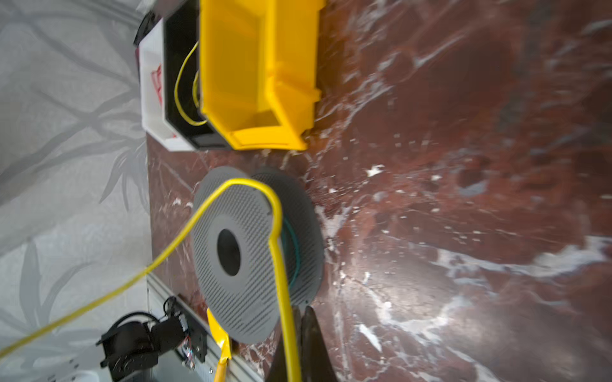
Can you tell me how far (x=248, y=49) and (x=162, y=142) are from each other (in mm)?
275

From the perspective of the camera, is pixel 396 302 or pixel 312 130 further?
pixel 312 130

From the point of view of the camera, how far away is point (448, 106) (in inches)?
6.61

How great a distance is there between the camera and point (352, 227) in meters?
0.23

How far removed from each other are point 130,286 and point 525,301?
0.93m

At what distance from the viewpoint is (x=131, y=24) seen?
2.113 feet

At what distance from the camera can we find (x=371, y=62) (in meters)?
0.20

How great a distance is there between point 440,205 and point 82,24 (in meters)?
0.92

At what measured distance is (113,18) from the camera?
61.7 centimetres

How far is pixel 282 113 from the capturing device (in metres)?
0.20

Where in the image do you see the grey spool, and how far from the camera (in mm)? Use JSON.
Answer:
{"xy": [238, 290], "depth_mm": 253}

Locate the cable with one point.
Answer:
[281,265]

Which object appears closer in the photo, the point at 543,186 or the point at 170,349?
the point at 543,186

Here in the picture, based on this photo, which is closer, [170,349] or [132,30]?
[170,349]

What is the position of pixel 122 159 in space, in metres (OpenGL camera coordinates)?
(-0.542, 0.097, -0.666)

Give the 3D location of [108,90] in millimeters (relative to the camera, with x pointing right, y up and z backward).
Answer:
(-554, 281, -630)

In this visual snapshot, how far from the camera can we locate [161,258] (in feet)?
2.03

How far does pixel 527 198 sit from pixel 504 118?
5.3cm

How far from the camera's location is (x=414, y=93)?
0.18 meters
